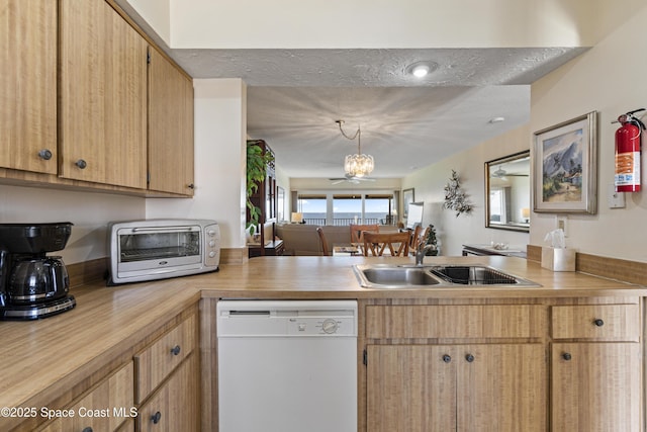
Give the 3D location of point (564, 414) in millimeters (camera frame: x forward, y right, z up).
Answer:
(1301, 1069, -879)

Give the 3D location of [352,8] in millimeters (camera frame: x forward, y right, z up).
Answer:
(1545, 152, 1092)

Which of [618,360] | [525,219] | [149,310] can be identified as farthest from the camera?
[525,219]

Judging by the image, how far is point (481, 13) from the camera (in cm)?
154

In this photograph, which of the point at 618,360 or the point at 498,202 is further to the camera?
the point at 498,202

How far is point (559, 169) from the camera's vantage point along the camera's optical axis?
176 cm

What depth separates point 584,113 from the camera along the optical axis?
1.59m

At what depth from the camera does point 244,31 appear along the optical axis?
1547 millimetres

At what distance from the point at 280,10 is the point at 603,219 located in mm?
2000

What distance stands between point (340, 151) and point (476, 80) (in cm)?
348

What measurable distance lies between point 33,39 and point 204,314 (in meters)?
1.12

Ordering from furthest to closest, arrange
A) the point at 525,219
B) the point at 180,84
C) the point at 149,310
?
the point at 525,219 → the point at 180,84 → the point at 149,310

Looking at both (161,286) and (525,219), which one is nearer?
(161,286)

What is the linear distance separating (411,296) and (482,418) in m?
0.64

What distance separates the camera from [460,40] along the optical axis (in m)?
1.54

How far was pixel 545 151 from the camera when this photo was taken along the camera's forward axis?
187 cm

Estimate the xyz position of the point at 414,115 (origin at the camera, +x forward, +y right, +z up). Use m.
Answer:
(3.32, 1.04, 1.13)

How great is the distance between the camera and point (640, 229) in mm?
1335

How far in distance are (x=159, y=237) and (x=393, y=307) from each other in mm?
1213

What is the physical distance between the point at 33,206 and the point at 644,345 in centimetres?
264

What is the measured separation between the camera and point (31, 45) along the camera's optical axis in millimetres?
859

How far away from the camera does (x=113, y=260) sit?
1331 millimetres

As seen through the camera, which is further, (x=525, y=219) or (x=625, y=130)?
(x=525, y=219)
